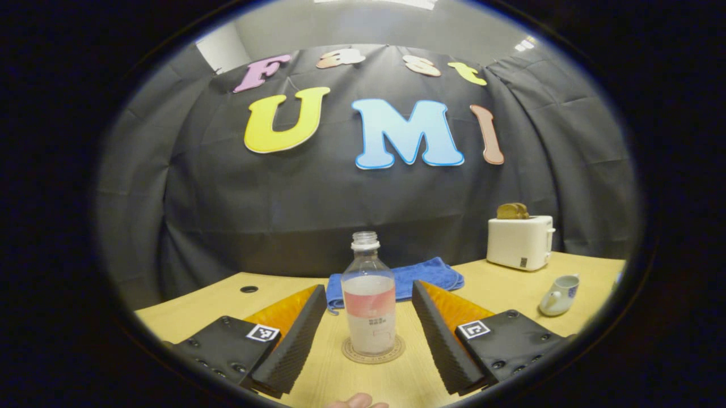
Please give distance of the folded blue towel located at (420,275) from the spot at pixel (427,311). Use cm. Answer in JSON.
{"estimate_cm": 41.3}

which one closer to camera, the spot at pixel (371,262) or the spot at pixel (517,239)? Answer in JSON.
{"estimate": "spot at pixel (371,262)"}

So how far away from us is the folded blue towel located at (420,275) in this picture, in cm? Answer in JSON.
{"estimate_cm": 46.3}

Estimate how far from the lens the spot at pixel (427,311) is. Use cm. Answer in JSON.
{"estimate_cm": 9.3}

